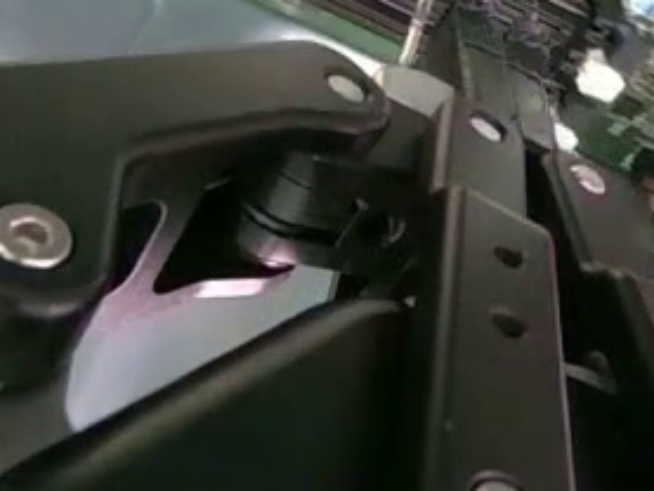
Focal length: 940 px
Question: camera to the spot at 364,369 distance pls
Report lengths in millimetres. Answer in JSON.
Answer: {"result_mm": 81}

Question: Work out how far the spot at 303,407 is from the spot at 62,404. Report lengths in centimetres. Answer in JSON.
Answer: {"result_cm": 1.9}

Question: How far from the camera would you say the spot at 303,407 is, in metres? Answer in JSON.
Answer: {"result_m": 0.076}

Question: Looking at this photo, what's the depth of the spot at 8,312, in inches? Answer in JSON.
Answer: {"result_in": 2.7}

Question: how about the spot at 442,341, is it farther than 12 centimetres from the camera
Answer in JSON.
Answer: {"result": false}

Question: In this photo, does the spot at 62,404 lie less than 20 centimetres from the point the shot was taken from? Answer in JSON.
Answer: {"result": true}

